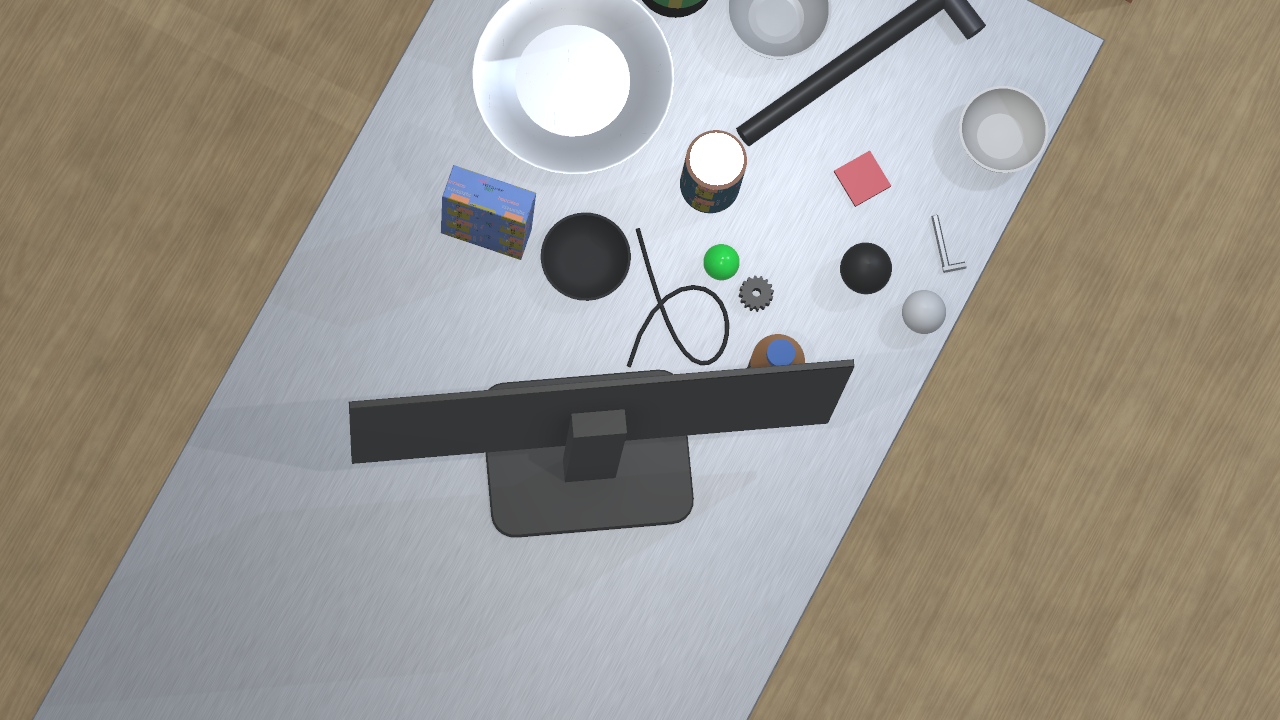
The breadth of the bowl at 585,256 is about 0.1 m.
